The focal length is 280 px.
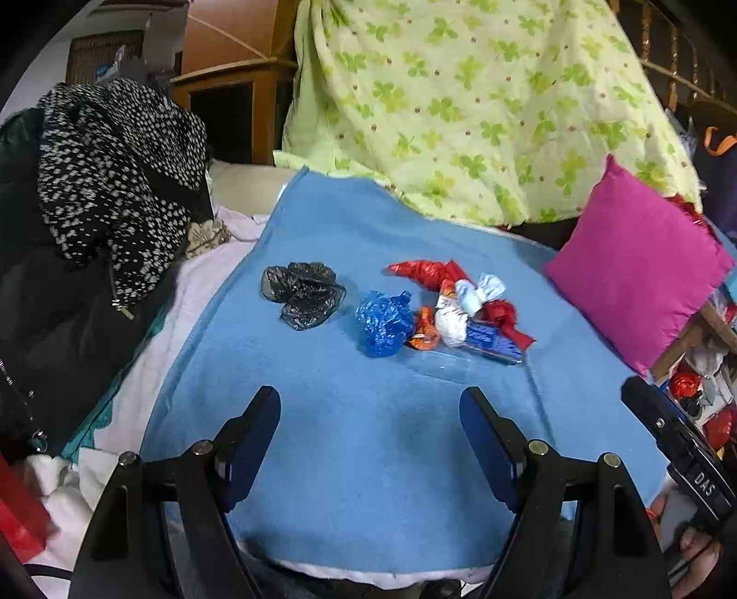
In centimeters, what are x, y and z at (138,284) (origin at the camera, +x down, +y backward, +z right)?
(-4.8, -31.5, -33.9)

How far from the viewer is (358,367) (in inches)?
14.81

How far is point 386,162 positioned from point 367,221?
32.8 centimetres

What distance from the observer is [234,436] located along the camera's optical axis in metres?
0.080

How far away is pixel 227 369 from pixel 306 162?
0.657 metres

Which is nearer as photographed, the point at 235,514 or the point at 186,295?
the point at 235,514

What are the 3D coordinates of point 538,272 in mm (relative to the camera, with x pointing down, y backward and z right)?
(-118, -647, 452)

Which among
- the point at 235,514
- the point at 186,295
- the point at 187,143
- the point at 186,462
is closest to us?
the point at 186,462

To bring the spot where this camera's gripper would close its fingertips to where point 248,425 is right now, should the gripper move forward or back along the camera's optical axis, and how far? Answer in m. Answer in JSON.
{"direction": "back", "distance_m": 0.045}

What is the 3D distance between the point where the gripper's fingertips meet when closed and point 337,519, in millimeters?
213

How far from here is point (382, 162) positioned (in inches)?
31.95

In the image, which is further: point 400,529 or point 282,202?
point 282,202

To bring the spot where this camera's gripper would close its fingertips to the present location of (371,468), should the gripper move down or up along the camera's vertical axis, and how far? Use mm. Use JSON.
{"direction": "down", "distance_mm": 134}

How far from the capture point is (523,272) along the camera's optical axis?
626mm

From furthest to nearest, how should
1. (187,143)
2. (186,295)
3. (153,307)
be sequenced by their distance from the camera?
1. (187,143)
2. (186,295)
3. (153,307)

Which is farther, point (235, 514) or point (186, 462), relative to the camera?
point (235, 514)

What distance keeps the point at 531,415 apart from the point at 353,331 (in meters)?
0.292

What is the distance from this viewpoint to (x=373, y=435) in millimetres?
310

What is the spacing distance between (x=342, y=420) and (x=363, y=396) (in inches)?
1.70

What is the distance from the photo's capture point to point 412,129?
81.5 centimetres

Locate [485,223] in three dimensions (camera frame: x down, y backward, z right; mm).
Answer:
(-317, -868, 400)

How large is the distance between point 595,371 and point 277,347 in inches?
22.48

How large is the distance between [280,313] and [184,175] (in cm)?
46.5

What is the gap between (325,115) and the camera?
2.722 feet

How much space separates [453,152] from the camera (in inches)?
33.15

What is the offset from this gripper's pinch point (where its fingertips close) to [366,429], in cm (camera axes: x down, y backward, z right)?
(9.8, -18.5, -0.1)

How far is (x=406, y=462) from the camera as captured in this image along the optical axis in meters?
0.290
